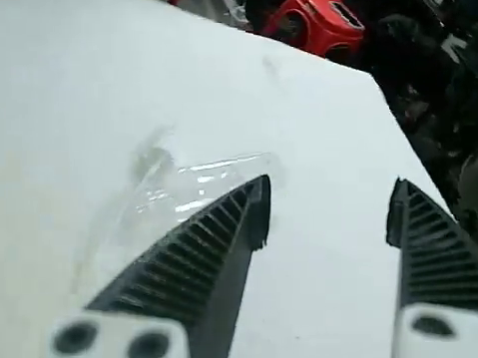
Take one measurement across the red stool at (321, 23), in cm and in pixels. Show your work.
True span ≈ 34.7 cm
Opposite edges: (281, 8), (362, 39)
Span in pixels = √((362 − 281)² + (39 − 8)²) = 87 px
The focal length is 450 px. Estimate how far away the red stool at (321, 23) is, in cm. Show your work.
Distance = focal length × true span ÷ span in pixels = 450 × 34.7 ÷ 87 = 179.5 cm
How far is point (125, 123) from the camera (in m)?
0.352
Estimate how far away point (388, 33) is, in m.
1.765
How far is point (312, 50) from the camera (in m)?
1.728
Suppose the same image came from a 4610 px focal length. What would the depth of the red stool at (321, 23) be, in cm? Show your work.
Distance = focal length × true span ÷ span in pixels = 4610 × 34.7 ÷ 87 = 1838.7 cm
